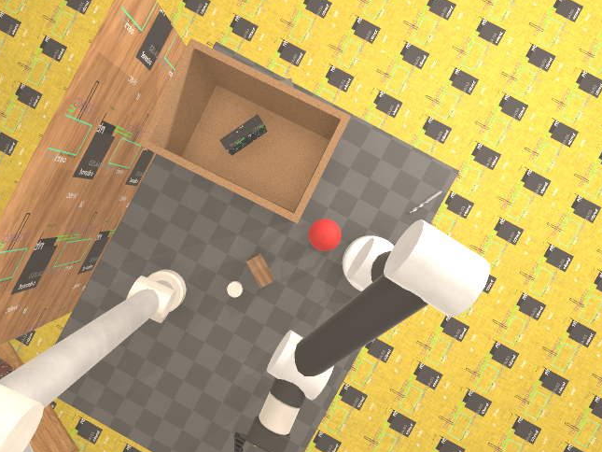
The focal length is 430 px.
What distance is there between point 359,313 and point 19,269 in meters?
0.758

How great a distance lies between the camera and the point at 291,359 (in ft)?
2.649

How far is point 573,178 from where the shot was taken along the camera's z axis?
5.534 ft

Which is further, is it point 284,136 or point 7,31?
point 7,31

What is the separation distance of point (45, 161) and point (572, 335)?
72.98 inches

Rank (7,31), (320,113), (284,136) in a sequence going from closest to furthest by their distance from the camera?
(320,113) < (284,136) < (7,31)

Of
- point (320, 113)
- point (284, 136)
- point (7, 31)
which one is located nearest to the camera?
point (320, 113)

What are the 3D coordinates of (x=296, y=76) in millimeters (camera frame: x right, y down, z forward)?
(-19, -582, 1649)

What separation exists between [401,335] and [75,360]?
1.384m

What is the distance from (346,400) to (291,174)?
3.672ft

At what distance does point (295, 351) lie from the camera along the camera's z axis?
0.811m

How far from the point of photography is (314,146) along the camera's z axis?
3.055 feet

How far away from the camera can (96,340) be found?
1.860ft

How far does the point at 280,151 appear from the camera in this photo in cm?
93.0

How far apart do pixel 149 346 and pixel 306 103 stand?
24.72 inches

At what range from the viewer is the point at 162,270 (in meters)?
0.922

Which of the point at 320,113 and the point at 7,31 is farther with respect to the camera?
the point at 7,31

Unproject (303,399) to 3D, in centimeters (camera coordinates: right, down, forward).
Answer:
(0.4, 32.9, 83.2)

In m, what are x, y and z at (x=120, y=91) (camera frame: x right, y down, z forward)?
(-0.407, -0.305, 0.940)

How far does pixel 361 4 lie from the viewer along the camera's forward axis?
64.66 inches

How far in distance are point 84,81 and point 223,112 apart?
0.919 feet

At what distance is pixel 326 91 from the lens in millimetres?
1654
